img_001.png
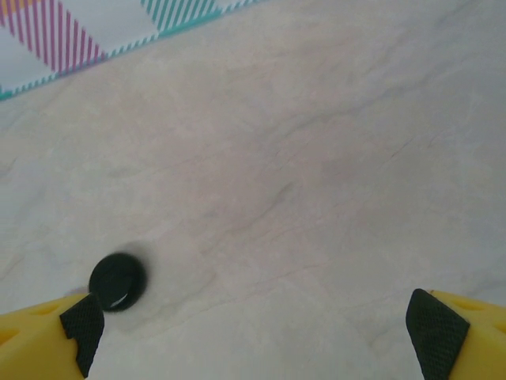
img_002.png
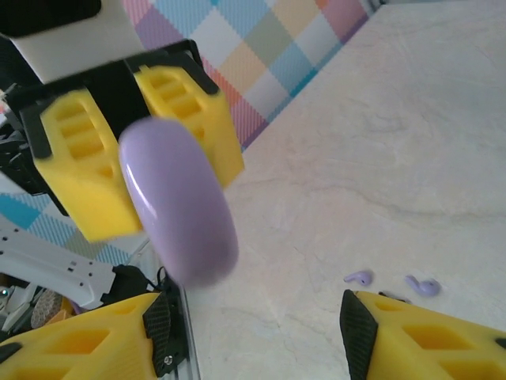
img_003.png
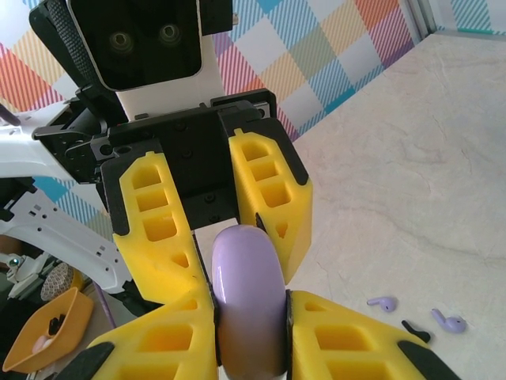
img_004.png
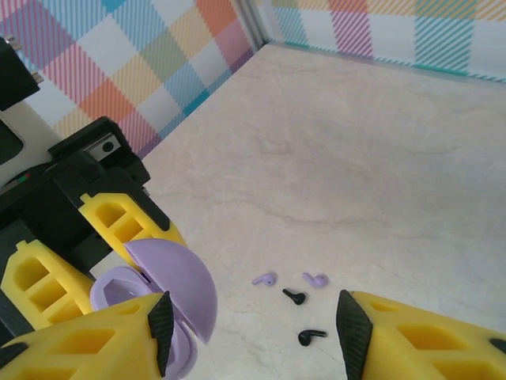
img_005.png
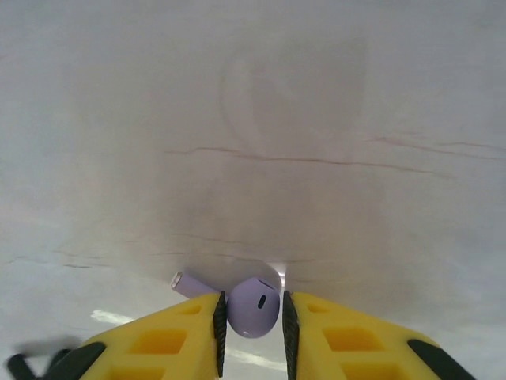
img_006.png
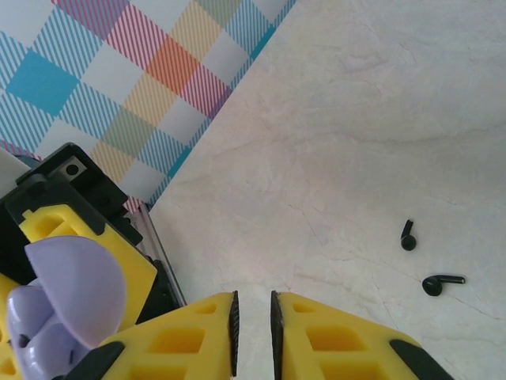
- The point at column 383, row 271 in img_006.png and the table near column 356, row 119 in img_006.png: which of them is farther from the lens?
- The table near column 356, row 119 in img_006.png
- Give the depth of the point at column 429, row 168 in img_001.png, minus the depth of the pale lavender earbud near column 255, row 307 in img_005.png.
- 14.5 centimetres
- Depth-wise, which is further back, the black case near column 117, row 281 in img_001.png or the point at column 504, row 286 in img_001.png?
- The black case near column 117, row 281 in img_001.png
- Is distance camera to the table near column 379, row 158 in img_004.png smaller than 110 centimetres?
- Yes
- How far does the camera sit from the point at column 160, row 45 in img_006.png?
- 63.3 centimetres
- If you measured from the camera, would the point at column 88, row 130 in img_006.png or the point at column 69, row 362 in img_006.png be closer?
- The point at column 69, row 362 in img_006.png
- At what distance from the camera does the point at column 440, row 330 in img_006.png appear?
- 26.0 centimetres
